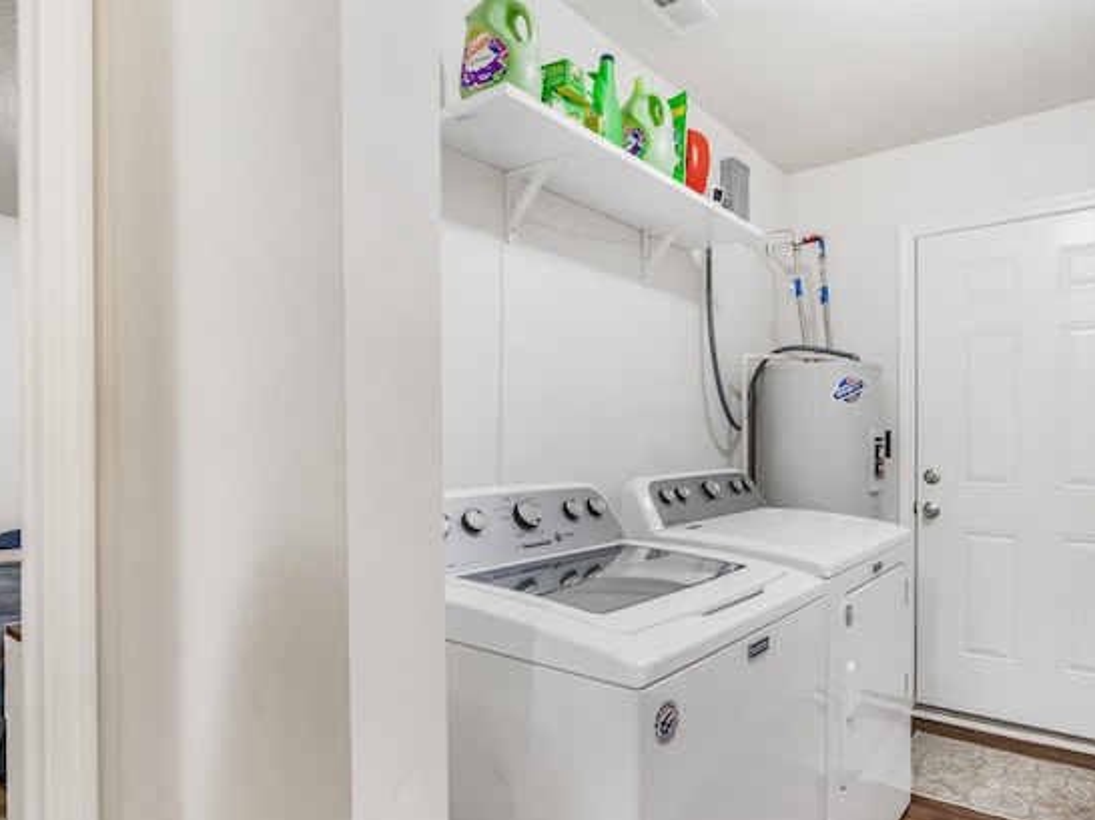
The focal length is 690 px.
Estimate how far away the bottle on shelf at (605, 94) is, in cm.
173.3
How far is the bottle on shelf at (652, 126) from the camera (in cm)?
187.7
